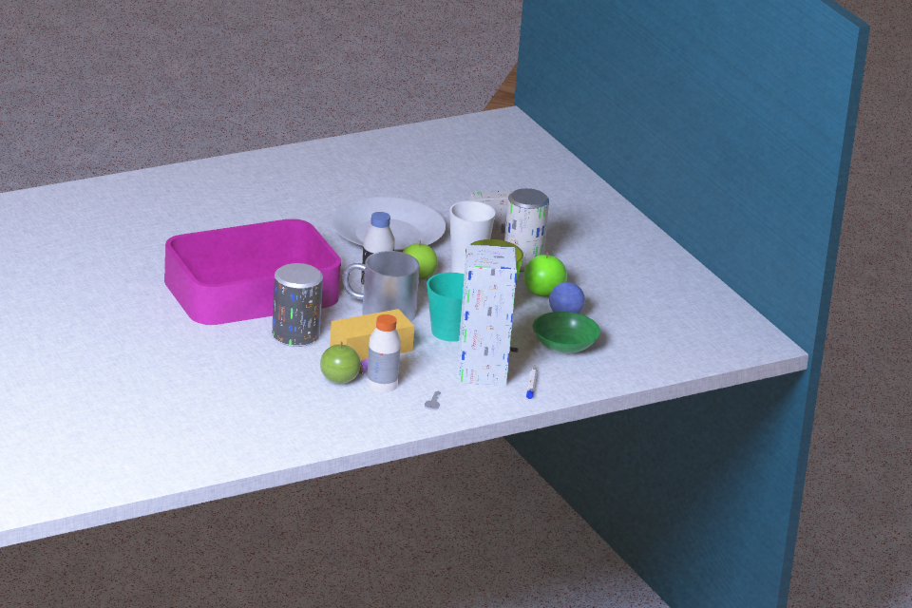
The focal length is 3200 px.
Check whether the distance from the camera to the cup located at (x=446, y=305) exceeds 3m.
Yes
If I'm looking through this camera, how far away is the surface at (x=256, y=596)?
5.49m
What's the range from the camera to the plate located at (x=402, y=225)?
5.28m
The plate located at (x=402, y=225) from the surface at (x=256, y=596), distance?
0.71m
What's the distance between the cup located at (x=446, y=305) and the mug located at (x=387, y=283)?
0.10m
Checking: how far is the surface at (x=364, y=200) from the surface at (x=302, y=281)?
0.47m
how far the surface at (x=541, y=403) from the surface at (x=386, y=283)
0.33m
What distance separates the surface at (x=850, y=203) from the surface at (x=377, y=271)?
2.17m
